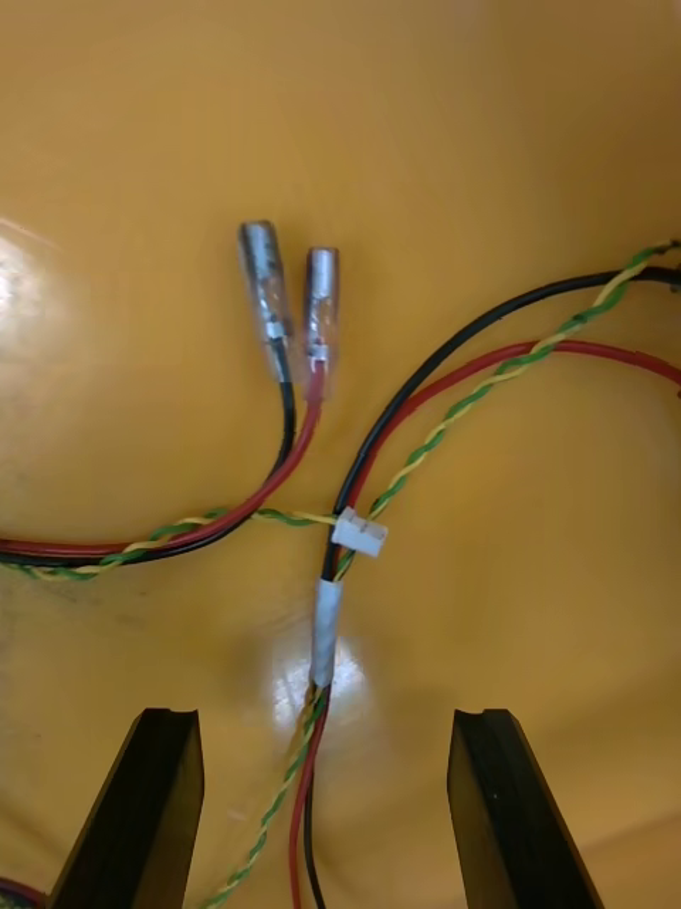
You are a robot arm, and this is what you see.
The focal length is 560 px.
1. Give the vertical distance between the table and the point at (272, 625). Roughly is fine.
0 in
